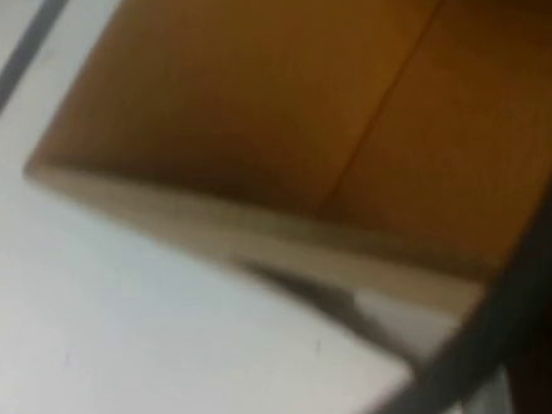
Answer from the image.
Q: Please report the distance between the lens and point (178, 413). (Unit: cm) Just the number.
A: 43.8
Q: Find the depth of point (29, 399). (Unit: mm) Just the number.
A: 483
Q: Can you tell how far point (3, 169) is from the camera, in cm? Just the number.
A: 59.9
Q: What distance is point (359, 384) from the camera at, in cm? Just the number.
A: 40.5
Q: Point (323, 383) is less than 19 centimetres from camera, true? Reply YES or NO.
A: NO.
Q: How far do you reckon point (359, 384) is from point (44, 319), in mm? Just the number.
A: 229
